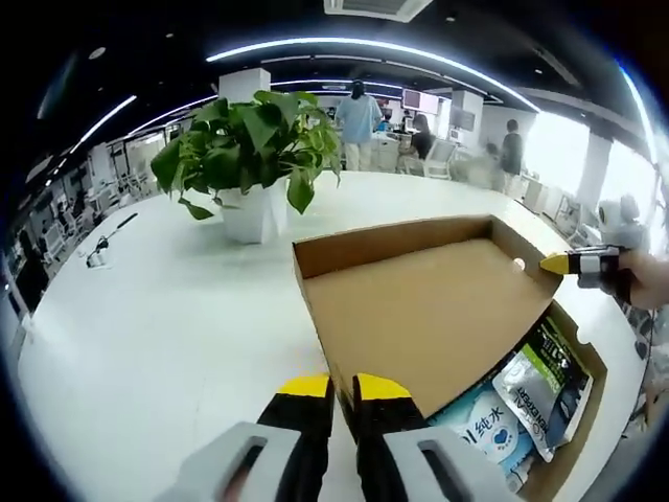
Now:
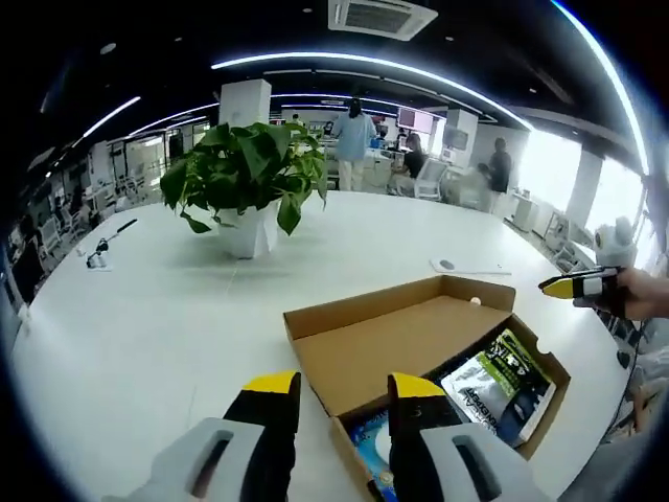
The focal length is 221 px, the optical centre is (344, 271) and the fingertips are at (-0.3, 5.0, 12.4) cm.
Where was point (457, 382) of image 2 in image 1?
[507, 381]
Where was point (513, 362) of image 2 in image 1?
[557, 354]
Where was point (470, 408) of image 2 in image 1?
[521, 410]
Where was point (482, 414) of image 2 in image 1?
[532, 415]
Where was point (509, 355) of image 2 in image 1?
[552, 346]
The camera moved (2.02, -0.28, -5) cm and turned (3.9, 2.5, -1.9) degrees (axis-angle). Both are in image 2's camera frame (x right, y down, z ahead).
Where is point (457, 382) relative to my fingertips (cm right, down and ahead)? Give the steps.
In image 1: (507, 381)
Lens distortion: too large to triangulate
Estimated depth ~ 19.2 cm
Right of the camera ~ 12.1 cm
Down from the camera ~ 11.8 cm
Offset = (right, down, depth) - fingertips = (12.1, 11.8, 19.2) - (-0.3, 5.0, 12.4) = (12.4, 6.8, 6.8) cm
Is that point where the fingertips would close? no
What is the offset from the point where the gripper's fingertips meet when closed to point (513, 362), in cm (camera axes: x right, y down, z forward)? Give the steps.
In image 1: (557, 354)
Lens distortion: too large to triangulate
Estimated depth ~ 20.7 cm
Right of the camera ~ 22.2 cm
Down from the camera ~ 11.9 cm
Offset = (right, down, depth) - fingertips = (22.2, 11.9, 20.7) - (-0.3, 5.0, 12.4) = (22.5, 6.9, 8.3) cm
Is that point where the fingertips would close? no
